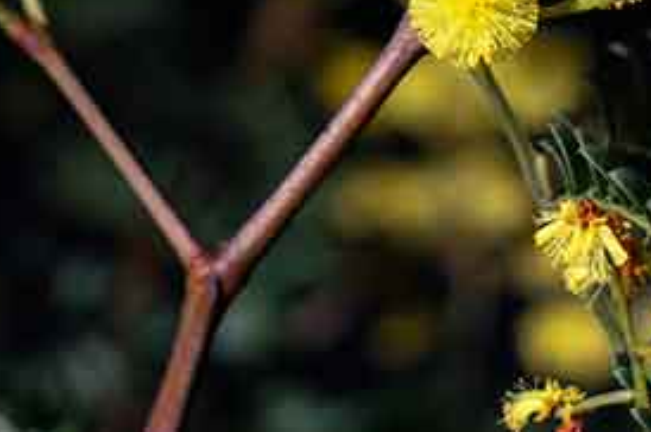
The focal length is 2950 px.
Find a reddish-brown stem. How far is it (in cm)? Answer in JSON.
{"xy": [112, 145], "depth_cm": 18.7}
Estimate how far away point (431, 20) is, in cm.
17.3
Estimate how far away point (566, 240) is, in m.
0.177
